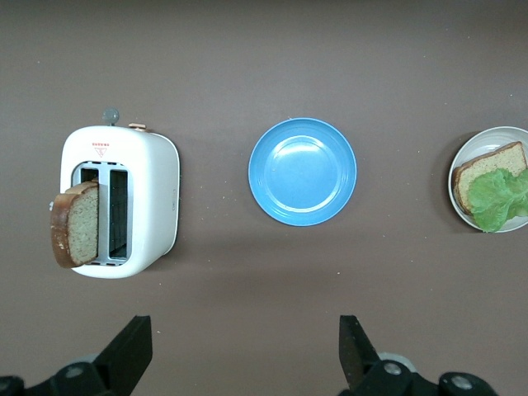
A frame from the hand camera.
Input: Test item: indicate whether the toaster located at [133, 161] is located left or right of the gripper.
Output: Left
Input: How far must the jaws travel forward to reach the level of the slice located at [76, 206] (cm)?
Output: About 23.9 cm
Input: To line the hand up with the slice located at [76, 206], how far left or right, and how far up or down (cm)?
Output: 23.0 cm to the left, then 3.5 cm up
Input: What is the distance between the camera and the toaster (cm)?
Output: About 44.6 cm
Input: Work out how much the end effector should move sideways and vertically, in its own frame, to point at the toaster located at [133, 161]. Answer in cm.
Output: 17.7 cm to the left, then 9.4 cm up
